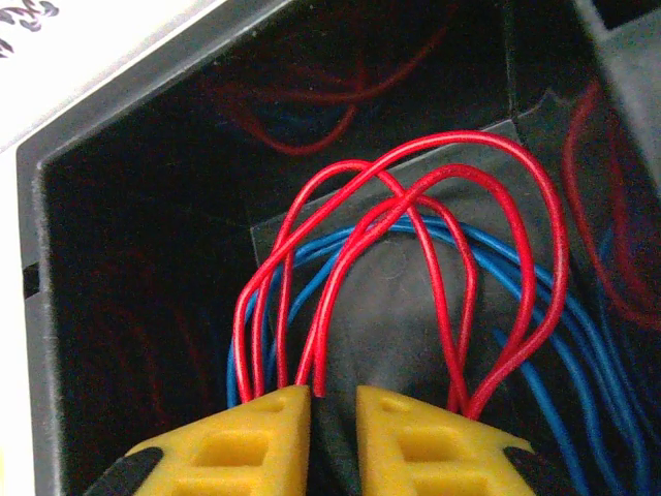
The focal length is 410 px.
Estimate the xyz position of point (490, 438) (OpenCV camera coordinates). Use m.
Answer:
(0.026, 0.031, 0.066)

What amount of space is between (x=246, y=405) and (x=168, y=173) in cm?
6.2

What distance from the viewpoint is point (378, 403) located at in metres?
0.080

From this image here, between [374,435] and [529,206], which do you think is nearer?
[374,435]

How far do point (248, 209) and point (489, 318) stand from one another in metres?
0.085

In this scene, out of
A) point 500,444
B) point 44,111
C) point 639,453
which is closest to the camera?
point 500,444

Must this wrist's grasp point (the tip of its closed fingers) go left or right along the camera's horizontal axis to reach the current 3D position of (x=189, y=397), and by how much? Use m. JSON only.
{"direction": "left", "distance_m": 0.037}

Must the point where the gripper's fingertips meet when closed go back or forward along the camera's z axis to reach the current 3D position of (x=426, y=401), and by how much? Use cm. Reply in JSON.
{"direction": "forward", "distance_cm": 2.8}

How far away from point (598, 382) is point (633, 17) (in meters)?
0.083

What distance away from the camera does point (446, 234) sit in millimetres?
121

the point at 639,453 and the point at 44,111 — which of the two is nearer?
the point at 639,453

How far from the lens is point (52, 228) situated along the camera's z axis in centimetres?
8.6

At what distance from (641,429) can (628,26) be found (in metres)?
0.085

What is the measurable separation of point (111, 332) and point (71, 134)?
0.144ft

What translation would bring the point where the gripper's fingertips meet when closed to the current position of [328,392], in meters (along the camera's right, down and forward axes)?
(-0.001, 0.011, 0.041)

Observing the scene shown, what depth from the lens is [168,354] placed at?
0.337ft

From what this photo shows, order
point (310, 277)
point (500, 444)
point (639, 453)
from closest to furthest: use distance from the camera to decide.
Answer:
point (500, 444) → point (639, 453) → point (310, 277)

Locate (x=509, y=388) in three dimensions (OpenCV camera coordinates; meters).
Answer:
(0.049, 0.037, 0.111)

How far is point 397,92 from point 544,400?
85 mm

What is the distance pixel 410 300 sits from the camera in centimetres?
12.7

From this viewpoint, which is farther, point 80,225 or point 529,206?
point 529,206

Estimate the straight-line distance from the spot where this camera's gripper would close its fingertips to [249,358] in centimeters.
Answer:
3.7

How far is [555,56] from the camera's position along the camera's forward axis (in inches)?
2.53

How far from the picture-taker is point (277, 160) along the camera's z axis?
11.7 centimetres

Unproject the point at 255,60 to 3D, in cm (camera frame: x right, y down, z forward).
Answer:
(-1.5, -3.7, 7.8)

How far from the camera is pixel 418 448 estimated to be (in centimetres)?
7.2

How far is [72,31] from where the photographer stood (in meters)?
0.188
